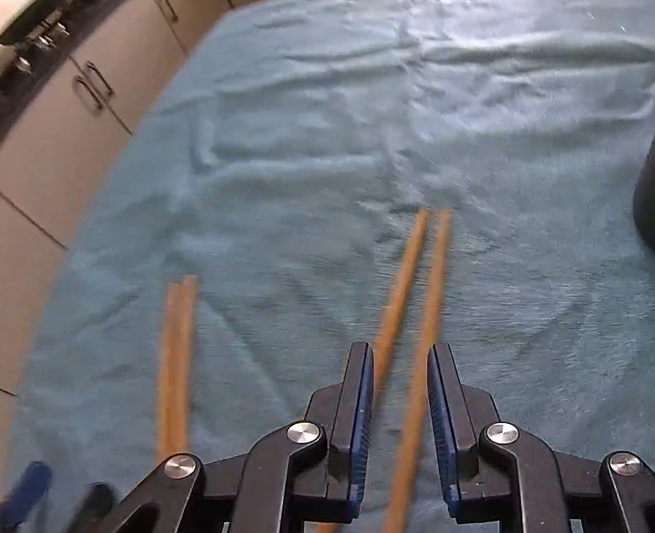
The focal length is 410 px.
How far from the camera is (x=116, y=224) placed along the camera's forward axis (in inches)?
12.50

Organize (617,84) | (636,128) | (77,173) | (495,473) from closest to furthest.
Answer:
(495,473) < (636,128) < (617,84) < (77,173)

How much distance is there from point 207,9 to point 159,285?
4.687ft

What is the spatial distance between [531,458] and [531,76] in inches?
10.78

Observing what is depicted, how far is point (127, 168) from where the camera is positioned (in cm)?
35.7

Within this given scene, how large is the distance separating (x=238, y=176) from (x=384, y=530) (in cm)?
24.4

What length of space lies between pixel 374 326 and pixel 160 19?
1.33 metres

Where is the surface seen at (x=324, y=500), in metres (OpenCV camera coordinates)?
(-0.002, 0.045, 0.068)

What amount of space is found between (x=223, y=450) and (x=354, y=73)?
289 millimetres

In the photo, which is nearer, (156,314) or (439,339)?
(439,339)

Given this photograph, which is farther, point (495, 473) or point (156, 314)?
point (156, 314)

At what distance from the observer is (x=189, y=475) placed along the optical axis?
70 millimetres

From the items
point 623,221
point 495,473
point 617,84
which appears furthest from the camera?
point 617,84

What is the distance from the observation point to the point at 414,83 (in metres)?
0.28

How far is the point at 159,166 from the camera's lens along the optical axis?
1.099 ft

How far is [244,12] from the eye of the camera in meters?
0.47

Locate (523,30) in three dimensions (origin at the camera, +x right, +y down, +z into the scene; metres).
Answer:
(0.162, -0.205, 0.274)

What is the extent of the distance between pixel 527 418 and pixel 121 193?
1.181ft

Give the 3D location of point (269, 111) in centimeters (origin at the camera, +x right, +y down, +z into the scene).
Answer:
(-5.1, -12.7, 31.7)

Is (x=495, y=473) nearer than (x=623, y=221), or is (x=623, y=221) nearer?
(x=495, y=473)

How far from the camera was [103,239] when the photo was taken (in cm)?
31.5

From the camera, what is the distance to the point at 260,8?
46.2cm

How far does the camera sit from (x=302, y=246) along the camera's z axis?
23.6 centimetres
